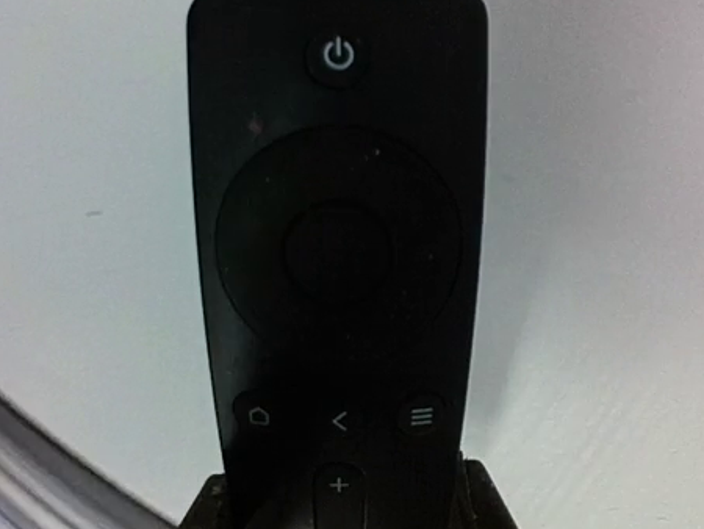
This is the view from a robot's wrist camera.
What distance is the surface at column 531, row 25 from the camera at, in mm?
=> Estimated at 139 millimeters.
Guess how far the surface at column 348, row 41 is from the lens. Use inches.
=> I'd estimate 2.4 inches.
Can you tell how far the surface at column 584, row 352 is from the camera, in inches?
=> 6.1 inches or so.
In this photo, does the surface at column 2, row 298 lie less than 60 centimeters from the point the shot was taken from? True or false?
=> True.
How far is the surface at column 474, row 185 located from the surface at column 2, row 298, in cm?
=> They're about 28.0 centimeters apart.
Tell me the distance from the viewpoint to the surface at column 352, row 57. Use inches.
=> The camera is 2.5 inches from the surface at column 352, row 57.
